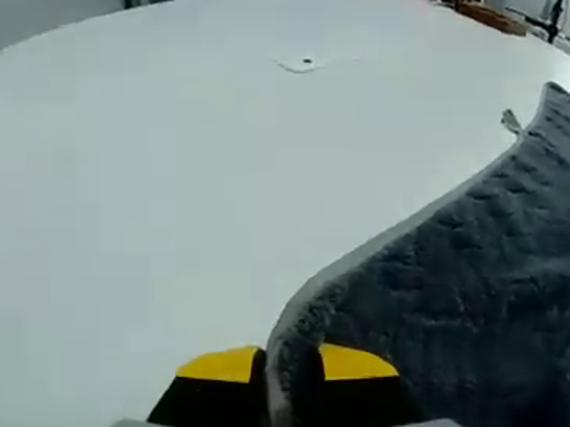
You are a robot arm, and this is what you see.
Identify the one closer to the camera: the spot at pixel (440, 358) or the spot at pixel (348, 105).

spot at pixel (440, 358)

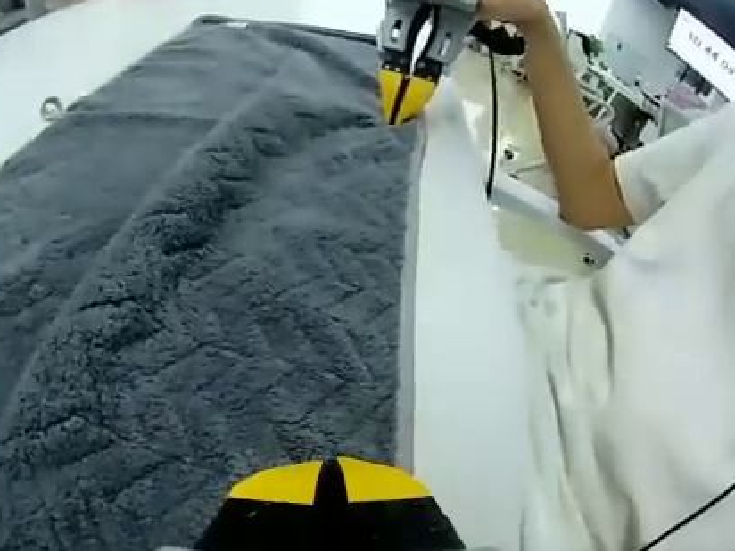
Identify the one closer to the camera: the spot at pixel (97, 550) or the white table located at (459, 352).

spot at pixel (97, 550)

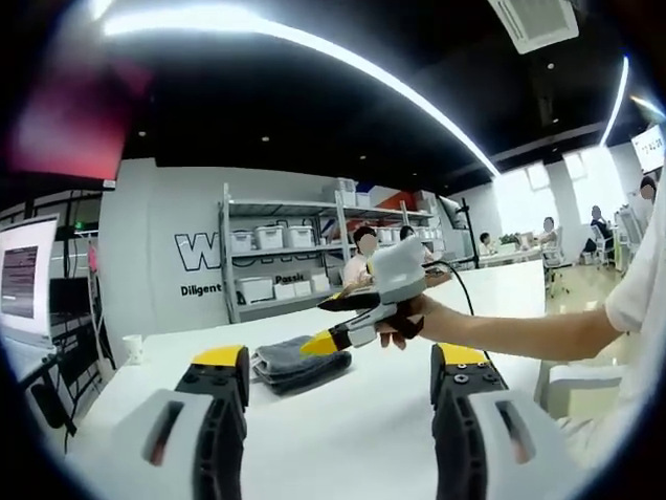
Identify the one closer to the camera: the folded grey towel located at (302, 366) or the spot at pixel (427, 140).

folded grey towel located at (302, 366)

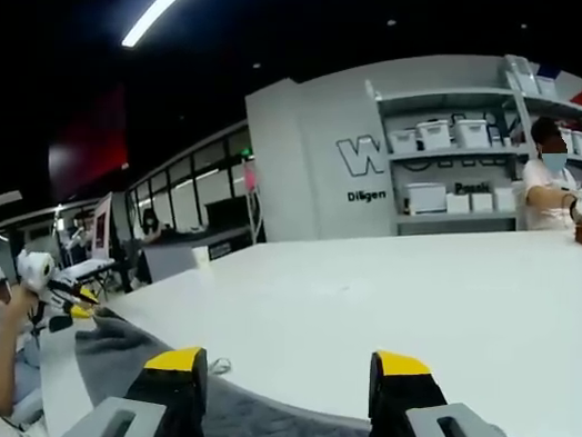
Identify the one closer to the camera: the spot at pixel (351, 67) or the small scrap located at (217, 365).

small scrap located at (217, 365)

